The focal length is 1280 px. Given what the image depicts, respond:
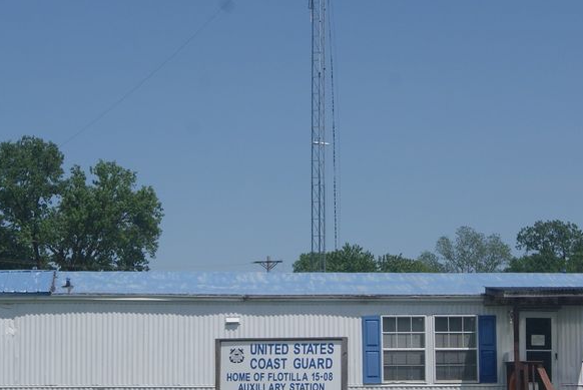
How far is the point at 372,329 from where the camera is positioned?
26.0 meters

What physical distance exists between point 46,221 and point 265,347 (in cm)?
4548

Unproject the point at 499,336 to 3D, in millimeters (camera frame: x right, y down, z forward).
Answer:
(4264, 2898, 26127)

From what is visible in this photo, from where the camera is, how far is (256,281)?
26943 mm

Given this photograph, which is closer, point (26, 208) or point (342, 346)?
point (342, 346)

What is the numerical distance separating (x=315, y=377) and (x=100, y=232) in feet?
147

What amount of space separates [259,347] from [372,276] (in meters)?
3.84

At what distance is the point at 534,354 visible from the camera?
26425 millimetres

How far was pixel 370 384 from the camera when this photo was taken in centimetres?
2589

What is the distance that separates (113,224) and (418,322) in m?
44.1

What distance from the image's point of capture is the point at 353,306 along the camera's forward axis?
26.1m

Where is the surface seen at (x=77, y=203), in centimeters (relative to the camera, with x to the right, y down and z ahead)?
(-1134, 43, 6835)

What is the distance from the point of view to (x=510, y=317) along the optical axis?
26.2 meters

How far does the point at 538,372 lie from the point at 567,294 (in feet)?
5.42

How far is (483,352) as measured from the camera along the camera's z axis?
26.0m

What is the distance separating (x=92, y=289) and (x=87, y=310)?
0.46 metres

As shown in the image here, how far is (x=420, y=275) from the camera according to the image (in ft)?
94.2

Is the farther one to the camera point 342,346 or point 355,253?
point 355,253

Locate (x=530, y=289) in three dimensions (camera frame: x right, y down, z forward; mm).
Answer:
(4743, 1870, 25277)

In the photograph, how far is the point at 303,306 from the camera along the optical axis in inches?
1026
